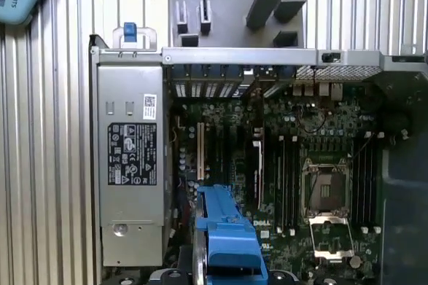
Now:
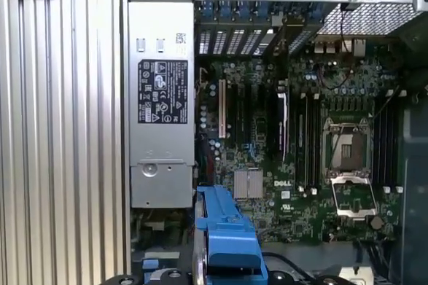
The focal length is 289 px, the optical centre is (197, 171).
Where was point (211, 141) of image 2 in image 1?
[190, 183]
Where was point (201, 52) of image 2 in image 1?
[180, 95]
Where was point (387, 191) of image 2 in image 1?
[365, 231]
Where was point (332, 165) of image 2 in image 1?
[311, 205]
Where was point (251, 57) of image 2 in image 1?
[231, 98]
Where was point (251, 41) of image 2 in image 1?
[226, 89]
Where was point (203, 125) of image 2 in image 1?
[182, 167]
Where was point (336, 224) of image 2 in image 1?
[315, 263]
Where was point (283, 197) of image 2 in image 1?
[262, 236]
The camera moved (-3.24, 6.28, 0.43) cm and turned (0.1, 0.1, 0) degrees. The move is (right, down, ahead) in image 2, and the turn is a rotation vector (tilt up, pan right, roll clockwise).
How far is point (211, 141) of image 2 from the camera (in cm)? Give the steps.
Same point in image 1: (190, 183)
Lens distortion: small
Without the rotation = (190, 183) rotated by (-0.1, -0.1, 0) degrees = (189, 184)
Shift in y = 184 - 141 = 43 px
Pixels from centre = 184 - 171 = 13 px
Depth = (focal length * move down - pixels from centre * move ahead) / shift = (289 * 6.28 - 13 * 0.43) / 43 = (1814.92 - 5.59) / 43 = 1809.33 / 43 = 42.1 cm
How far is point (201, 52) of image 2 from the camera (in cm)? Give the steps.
Same point in image 1: (180, 95)
Lens distortion: small
Without the rotation = (180, 95) rotated by (-0.1, -0.1, 0) degrees = (180, 96)
Shift in y = 96 - 52 = 44 px
Pixels from centre = 96 - 171 = -75 px
Depth = (focal length * move down - pixels from centre * move ahead) / shift = (289 * 6.28 - (-75) * 0.43) / 44 = (1814.92 - (-32.25)) / 44 = 1847.17 / 44 = 42.0 cm
